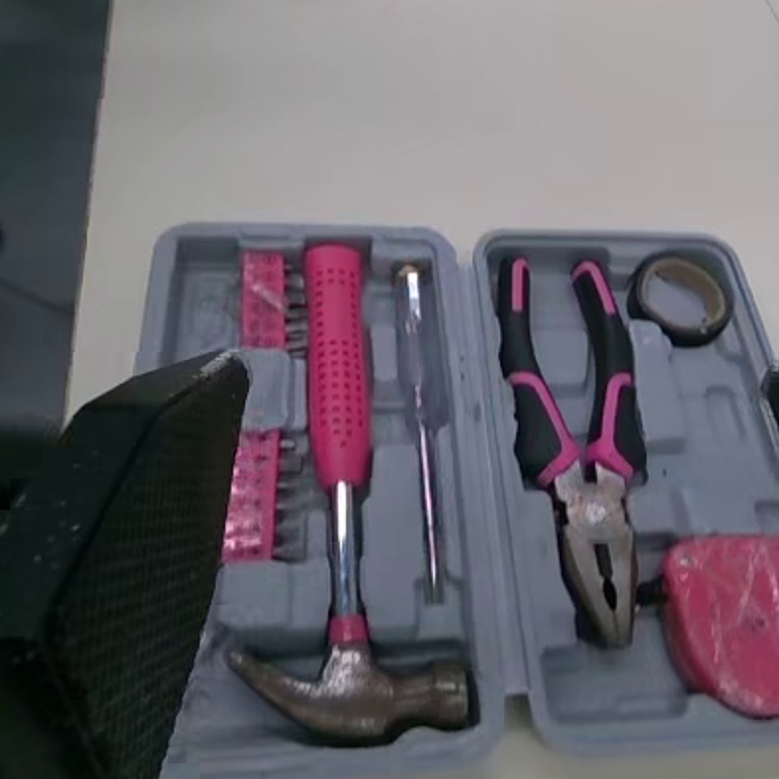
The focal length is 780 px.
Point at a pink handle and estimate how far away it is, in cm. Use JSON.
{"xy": [331, 265], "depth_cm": 30.6}
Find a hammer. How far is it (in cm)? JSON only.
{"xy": [358, 704], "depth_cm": 22.5}
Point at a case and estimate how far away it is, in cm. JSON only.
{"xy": [718, 473], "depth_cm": 29.3}
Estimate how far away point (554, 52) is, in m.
0.43
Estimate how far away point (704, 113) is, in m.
0.42
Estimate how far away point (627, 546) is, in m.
0.26
